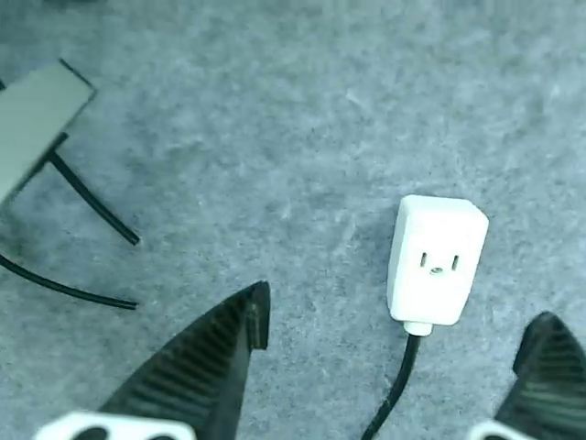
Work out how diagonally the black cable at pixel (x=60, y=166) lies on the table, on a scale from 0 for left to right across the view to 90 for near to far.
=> 52°
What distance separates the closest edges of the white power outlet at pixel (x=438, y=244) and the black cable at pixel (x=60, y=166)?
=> 10.7 centimeters
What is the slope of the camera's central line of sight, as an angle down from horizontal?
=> 68°
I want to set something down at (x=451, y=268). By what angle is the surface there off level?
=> 0°
